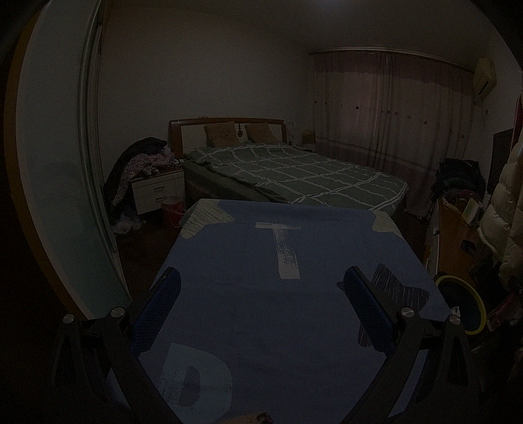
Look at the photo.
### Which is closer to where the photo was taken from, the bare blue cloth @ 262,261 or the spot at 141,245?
bare blue cloth @ 262,261

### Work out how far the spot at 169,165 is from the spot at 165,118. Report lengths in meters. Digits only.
0.63

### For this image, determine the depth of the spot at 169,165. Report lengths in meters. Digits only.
1.96

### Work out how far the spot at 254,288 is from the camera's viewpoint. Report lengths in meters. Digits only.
0.34

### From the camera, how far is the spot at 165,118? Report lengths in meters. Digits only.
1.99

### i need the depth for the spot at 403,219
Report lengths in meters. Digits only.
2.36

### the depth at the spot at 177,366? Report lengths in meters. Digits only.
0.19

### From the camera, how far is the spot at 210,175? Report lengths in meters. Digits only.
1.75

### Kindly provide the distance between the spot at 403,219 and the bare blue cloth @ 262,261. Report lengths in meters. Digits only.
2.84

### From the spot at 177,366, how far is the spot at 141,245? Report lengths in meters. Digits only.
1.71

